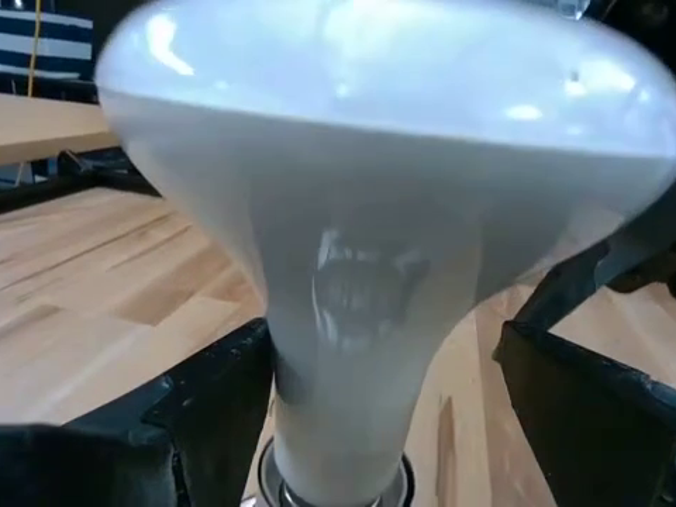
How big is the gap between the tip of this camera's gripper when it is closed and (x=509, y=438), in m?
0.182

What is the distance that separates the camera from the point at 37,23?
1755mm

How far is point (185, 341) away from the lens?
296 millimetres

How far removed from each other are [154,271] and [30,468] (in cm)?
37.4

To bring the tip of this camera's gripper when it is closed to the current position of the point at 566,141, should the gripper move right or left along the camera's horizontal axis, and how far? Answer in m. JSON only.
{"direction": "right", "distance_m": 0.018}

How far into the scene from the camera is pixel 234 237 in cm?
7.1

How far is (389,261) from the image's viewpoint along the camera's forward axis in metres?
0.068

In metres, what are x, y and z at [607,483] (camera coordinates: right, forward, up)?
(0.040, 0.067, -0.034)

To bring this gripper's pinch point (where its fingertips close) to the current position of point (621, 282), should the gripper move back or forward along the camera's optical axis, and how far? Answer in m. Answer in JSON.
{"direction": "forward", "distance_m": 0.063}

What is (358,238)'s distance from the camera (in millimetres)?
65

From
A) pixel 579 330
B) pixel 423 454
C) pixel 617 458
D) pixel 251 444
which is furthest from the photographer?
pixel 579 330

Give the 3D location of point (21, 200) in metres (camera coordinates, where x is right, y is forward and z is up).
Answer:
(-0.352, 0.502, 0.059)

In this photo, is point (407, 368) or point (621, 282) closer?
point (407, 368)

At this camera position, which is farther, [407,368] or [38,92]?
[38,92]

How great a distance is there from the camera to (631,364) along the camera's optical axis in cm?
32.4

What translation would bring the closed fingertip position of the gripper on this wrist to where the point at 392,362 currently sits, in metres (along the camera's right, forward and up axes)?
(0.001, -0.023, -0.001)

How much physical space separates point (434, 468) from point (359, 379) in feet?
0.533

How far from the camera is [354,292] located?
73mm

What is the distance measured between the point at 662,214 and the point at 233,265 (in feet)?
1.101

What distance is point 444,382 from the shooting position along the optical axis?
291 millimetres

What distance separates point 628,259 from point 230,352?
134mm

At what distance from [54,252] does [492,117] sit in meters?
0.440

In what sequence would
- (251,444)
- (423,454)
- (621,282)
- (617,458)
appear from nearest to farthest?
(617,458) → (251,444) → (621,282) → (423,454)

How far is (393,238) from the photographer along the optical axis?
6.5cm

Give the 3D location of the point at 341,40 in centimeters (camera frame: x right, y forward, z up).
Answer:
(0.0, 5.3, 2.5)

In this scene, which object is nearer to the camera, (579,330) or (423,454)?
(423,454)
